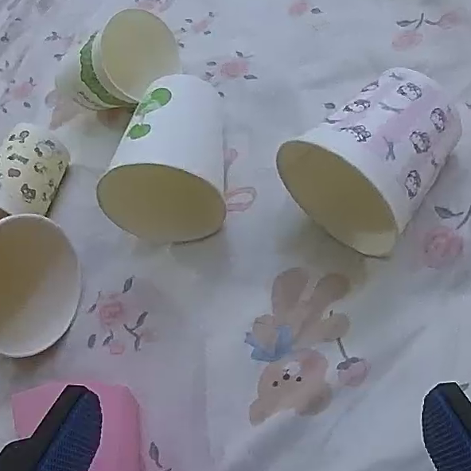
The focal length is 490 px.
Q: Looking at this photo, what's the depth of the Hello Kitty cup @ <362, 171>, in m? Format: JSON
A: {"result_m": 0.186}
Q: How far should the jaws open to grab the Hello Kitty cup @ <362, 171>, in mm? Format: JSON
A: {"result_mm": 55}
